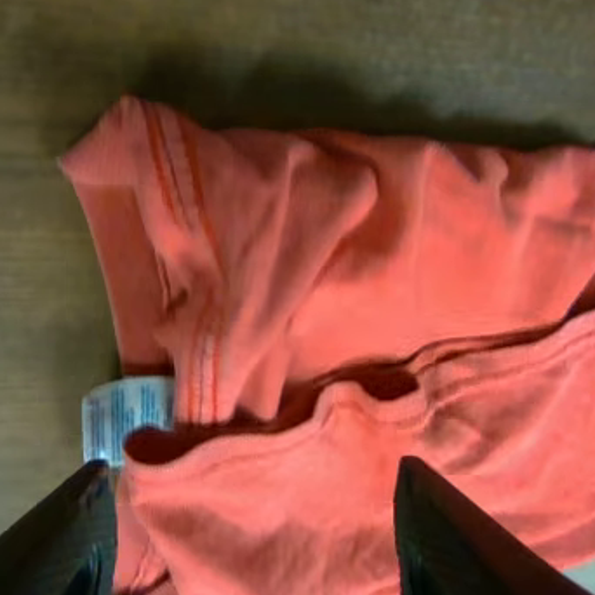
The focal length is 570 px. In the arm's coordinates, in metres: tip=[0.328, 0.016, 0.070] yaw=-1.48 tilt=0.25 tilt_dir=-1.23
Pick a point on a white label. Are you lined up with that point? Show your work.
White label: at (105, 420)
Where the gripper would land: (205, 340)
Offset right in the picture ≈ -0.028 m
Offset up in the picture ≈ -0.031 m
Picture right, in the arm's axes = (cos(yaw), sin(yaw)) = (cos(-1.48), sin(-1.48)) = (0.091, -0.996)
Picture up, in the arm's axes = (-sin(yaw), cos(yaw)) = (0.996, 0.091)
Move = offset right × picture right + offset up × picture up = -0.028 × (0.091, -0.996) + (-0.031) × (0.996, 0.091) = (-0.033, 0.025) m
Goal = tip + move = (0.328, 0.016) + (-0.033, 0.025) = (0.295, 0.041) m
Distance to move = √((-0.033)² + 0.025²) = 0.041 m
Lined up (within 0.02 m)? 0.041 ≥ 0.02, so no
